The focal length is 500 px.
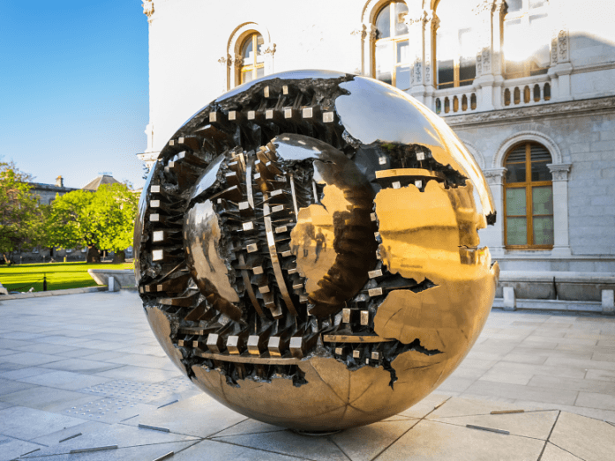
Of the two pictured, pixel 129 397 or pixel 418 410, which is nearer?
pixel 418 410

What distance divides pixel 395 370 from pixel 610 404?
10.6ft

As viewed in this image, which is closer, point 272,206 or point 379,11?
point 272,206

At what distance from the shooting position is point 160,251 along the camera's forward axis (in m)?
3.39

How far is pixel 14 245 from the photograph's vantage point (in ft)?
101

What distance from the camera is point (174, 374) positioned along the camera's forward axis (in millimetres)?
6227

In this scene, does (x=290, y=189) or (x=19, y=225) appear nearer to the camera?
(x=290, y=189)

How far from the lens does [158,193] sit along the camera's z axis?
3423mm

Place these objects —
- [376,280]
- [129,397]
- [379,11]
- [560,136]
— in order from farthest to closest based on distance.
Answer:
[379,11], [560,136], [129,397], [376,280]

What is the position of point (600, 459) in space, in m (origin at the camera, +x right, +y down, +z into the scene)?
(1.87, 1.46, 3.20)

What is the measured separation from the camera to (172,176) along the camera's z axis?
11.5ft

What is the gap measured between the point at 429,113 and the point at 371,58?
1618 cm

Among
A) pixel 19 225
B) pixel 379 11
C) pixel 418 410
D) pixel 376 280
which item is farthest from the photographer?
pixel 19 225

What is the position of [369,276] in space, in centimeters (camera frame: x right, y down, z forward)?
(35, 26, 287)

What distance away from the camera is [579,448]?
11.1ft

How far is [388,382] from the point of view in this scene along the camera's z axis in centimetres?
293

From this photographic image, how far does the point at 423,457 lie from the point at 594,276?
10473mm

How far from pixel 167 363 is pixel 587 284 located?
964 cm

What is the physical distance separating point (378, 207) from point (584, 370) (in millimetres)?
4894

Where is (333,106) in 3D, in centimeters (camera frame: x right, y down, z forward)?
(16, -75, 303)

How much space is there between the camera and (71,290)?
18.4 meters

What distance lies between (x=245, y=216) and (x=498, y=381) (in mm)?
4171

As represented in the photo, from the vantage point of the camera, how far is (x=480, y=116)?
16.0 m
